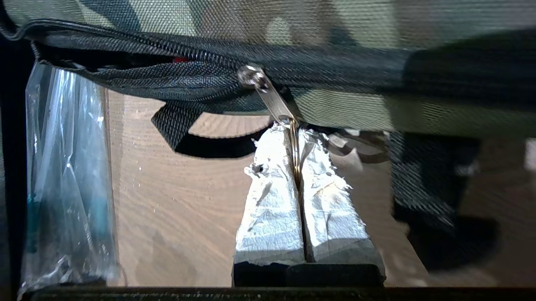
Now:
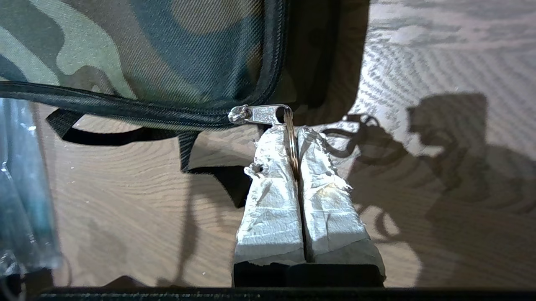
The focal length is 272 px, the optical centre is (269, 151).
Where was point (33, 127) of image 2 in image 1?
[101, 118]
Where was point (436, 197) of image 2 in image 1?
out of view
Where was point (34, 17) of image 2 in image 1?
out of view
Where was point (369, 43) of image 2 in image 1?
out of view
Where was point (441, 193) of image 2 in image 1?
out of view
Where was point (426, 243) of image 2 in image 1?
out of view
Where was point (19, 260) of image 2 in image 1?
[74, 266]
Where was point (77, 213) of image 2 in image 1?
[140, 221]
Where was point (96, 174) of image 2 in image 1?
[168, 179]
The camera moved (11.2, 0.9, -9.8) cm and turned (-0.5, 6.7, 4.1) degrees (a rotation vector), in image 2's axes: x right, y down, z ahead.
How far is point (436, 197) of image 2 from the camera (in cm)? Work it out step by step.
Same point in image 1: out of view, so can't triangulate
Depth ≈ 26.4 cm
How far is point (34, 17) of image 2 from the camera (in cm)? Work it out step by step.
Same point in image 1: out of view, so can't triangulate
Depth ≈ 18.8 cm
